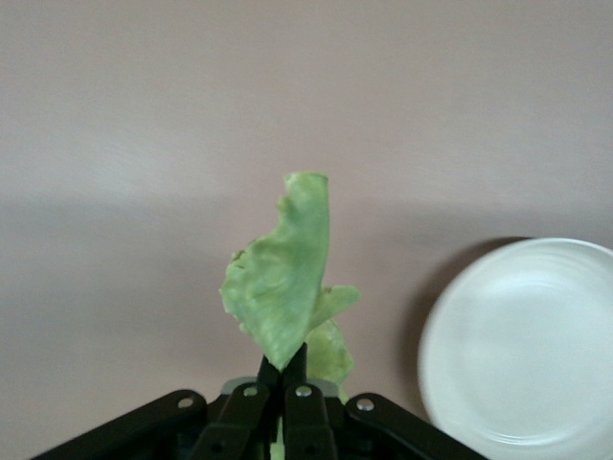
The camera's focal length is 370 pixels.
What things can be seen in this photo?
A black gripper, a piece of green lettuce and a white plate on a plain pale surface are in view.
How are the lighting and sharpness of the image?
The lighting is soft and somewhat dim, with faint glare on the surface, and the image looks slightly soft and grainy.
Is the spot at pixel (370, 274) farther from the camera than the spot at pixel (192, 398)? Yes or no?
yes
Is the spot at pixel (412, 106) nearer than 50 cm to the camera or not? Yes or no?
yes
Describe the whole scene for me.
A black two-jawed gripper at the bottom of the view is pinching a pale green piece of lettuce. To the right, a round white plate is partly cut off by the edge of the frame and has nothing on it in the visible part. The surface beneath is plain and pinkish grey.
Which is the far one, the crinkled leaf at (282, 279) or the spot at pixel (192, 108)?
the spot at pixel (192, 108)
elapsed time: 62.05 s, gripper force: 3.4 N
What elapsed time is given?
62.05 s
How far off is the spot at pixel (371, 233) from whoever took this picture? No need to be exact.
about 30 cm
